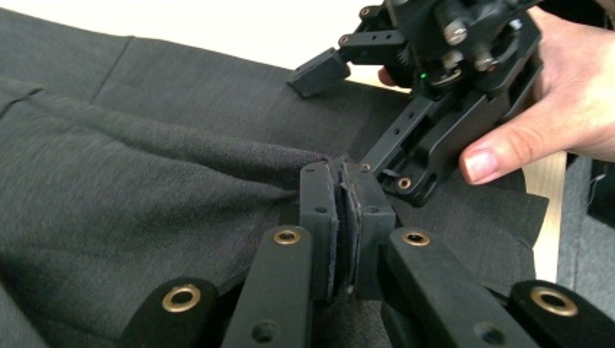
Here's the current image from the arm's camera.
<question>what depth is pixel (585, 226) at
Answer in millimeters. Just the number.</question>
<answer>954</answer>
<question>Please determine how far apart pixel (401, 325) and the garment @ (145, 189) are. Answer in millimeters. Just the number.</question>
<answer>156</answer>
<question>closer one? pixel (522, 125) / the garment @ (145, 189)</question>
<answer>pixel (522, 125)</answer>
